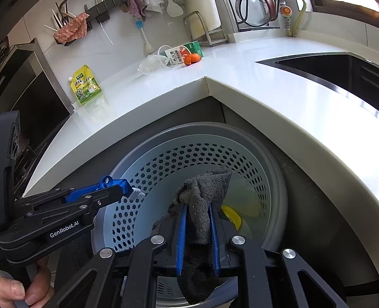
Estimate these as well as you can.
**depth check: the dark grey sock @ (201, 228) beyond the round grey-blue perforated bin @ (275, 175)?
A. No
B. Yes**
A

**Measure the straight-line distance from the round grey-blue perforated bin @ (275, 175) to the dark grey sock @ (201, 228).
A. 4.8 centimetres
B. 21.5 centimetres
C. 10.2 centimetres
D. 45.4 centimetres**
C

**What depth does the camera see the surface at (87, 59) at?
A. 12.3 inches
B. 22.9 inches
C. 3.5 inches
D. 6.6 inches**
B

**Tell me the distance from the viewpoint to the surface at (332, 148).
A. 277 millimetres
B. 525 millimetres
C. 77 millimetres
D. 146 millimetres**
C

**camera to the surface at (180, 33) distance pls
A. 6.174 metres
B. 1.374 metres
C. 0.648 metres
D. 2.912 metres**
C

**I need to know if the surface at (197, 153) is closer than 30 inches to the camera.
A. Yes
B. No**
A

